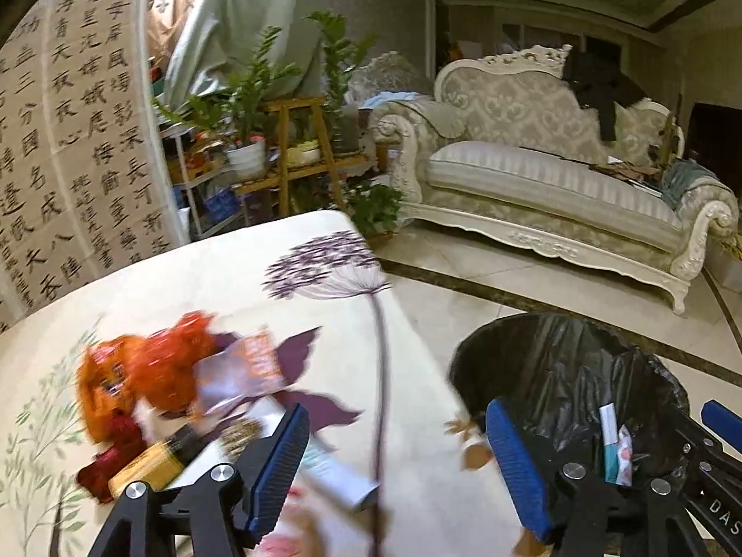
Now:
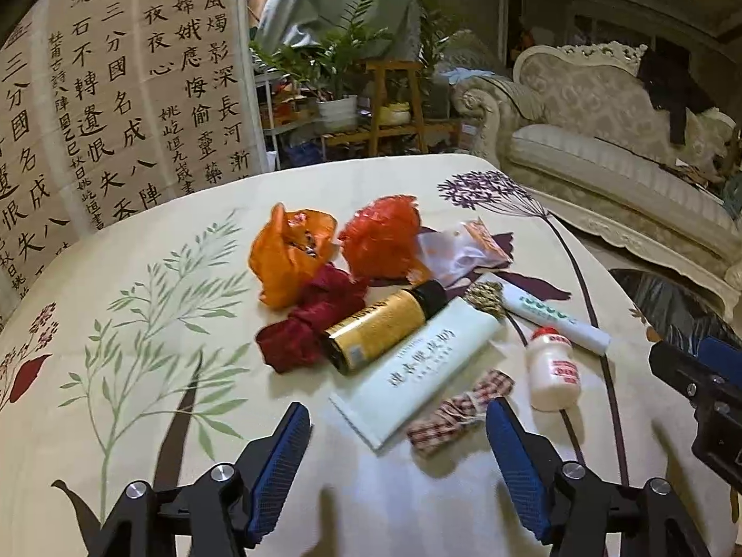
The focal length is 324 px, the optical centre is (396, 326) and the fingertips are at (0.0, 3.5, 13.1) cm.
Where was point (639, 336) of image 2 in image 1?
[445, 465]
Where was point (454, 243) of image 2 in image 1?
[230, 367]
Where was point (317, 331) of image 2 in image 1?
[106, 477]
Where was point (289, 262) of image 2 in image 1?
[93, 406]
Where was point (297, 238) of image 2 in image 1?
[108, 374]
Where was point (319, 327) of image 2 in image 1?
[108, 474]
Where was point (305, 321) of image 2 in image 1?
[99, 468]
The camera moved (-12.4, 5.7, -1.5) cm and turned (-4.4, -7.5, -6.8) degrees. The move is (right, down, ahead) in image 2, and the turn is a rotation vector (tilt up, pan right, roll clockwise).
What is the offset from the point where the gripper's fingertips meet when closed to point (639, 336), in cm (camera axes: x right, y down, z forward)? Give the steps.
Match in image 1: (445, 465)
Lens distortion: too large to triangulate
Estimated depth ≈ 17.3 cm
Right of the camera ≈ 16.3 cm
Down from the camera ≈ 0.7 cm
From the fingertips = (right, down, depth) - fingertips = (16.3, 0.7, 17.3) - (0.0, 3.5, 13.1) = (16.3, -2.8, 4.2) cm
Between the fingers? no
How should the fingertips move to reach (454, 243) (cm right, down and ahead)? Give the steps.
Match in image 1: (230, 367)
Lens distortion: too large to triangulate
Estimated depth ≈ 21.5 cm
Right of the camera ≈ 4.0 cm
Down from the camera ≈ -5.7 cm
From the fingertips = (right, down, depth) - fingertips = (4.0, -5.7, 21.5) - (0.0, 3.5, 13.1) = (4.0, -9.2, 8.4) cm
Between the fingers? no
